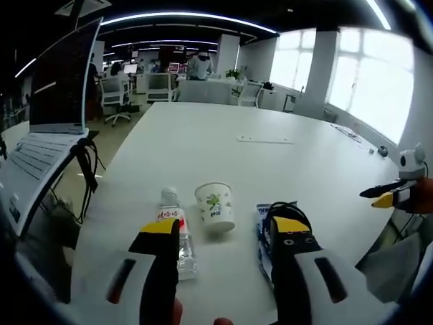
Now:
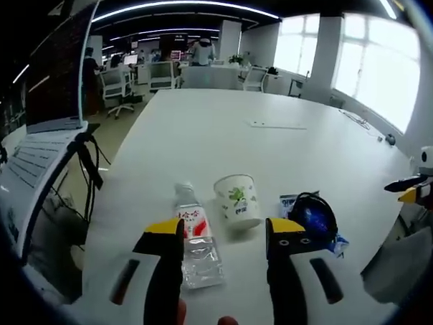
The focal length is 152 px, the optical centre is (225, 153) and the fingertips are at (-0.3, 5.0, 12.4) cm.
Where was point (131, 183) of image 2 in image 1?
[123, 187]
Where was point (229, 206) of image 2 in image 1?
[206, 210]
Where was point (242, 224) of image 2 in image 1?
[217, 227]
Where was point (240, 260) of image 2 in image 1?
[214, 259]
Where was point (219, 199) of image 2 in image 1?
[199, 203]
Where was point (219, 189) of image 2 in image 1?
[199, 195]
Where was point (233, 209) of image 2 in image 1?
[208, 213]
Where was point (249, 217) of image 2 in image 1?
[222, 219]
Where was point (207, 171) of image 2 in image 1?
[192, 179]
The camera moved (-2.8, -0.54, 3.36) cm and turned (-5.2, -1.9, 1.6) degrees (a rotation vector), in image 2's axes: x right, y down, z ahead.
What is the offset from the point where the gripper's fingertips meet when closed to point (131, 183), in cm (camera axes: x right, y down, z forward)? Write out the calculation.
Same point in image 1: (123, 187)
Lens distortion: too large to triangulate
Depth by eye ≈ 28.0 cm
Right of the camera ≈ -20.4 cm
Down from the camera ≈ 6.4 cm
From the fingertips = (right, down, depth) - fingertips = (-20.4, 6.4, 28.0) - (-0.3, 5.0, 12.4) = (-20.1, 1.4, 15.6) cm
Between the fingers? no
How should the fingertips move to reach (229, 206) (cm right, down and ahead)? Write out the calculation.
Same point in image 1: (206, 210)
Lens distortion: too large to triangulate
Depth by eye ≈ 21.4 cm
Right of the camera ≈ 0.6 cm
Down from the camera ≈ 7.8 cm
From the fingertips = (right, down, depth) - fingertips = (0.6, 7.8, 21.4) - (-0.3, 5.0, 12.4) = (0.9, 2.8, 9.0) cm
Between the fingers? no
